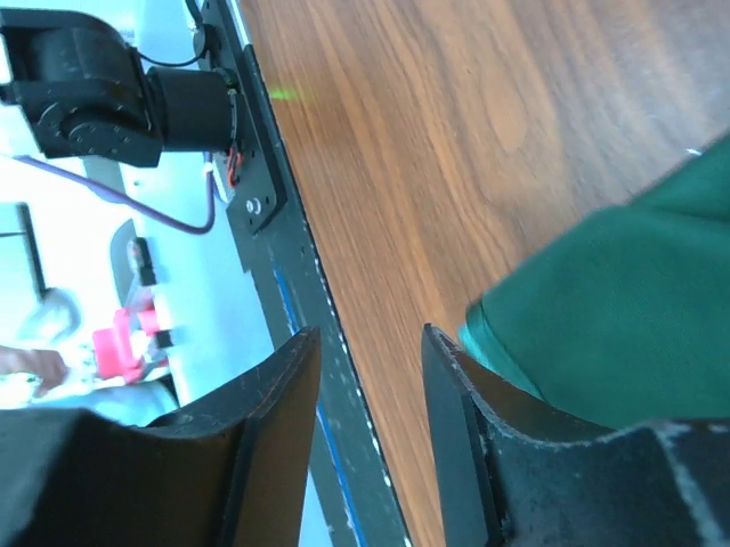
Depth estimate for the point at x=391, y=339, please.
a. 194.2 centimetres
b. 27.0 centimetres
c. 52.1 centimetres
d. 100.6 centimetres
b
is the camera less than 51 centimetres away from the point at x=188, y=114
a. Yes
b. No
a
Which one is more distant from the lens: the point at x=39, y=207 or the point at x=350, y=382?
a. the point at x=39, y=207
b. the point at x=350, y=382
a
is the point at x=485, y=496 more distant from the lens than the point at x=413, y=419
a. No
b. Yes
a
What depth would a depth sensor at the camera report for the point at x=236, y=173?
a. 38.5 centimetres
b. 18.2 centimetres
c. 8.6 centimetres
a
What is the direct line distance between the point at x=236, y=173 and the point at x=391, y=339?
a. 21.5 centimetres
b. 12.8 centimetres
a
